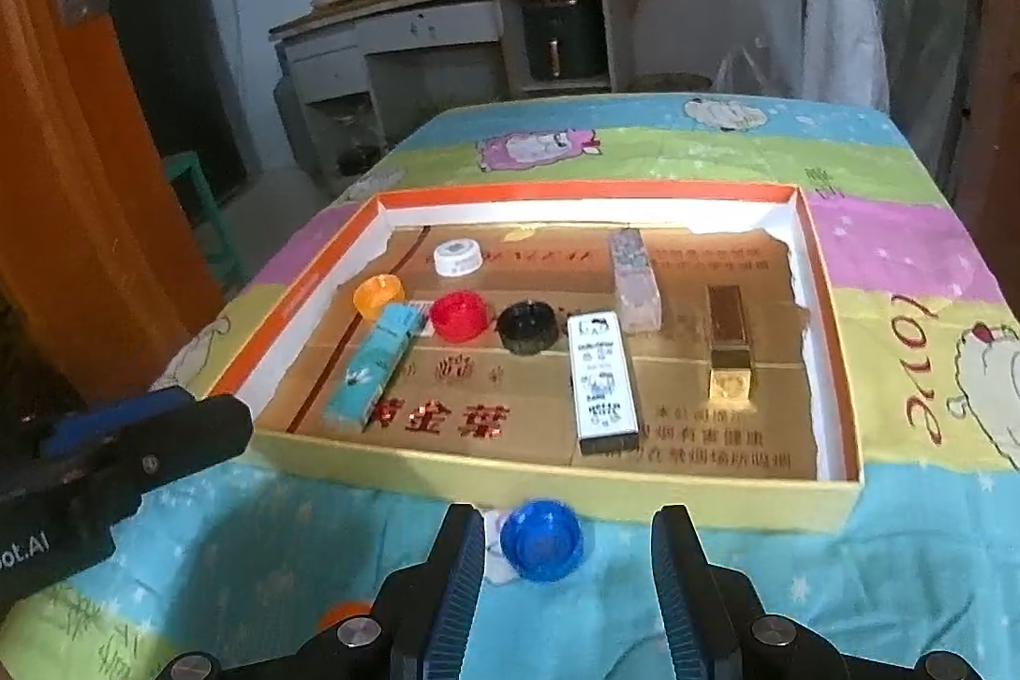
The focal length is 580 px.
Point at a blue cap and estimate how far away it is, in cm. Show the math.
Location: (538, 534)
Endpoints: (541, 500), (541, 581)
Span in pixels = 581 - 500 = 81 px
Physical span ≈ 3.0 cm
Distance = focal length * physical span / span in pixels = 580 * 3.0 / 81 = 21.5 cm
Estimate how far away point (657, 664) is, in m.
0.174
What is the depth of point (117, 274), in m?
0.288
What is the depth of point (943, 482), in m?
0.206
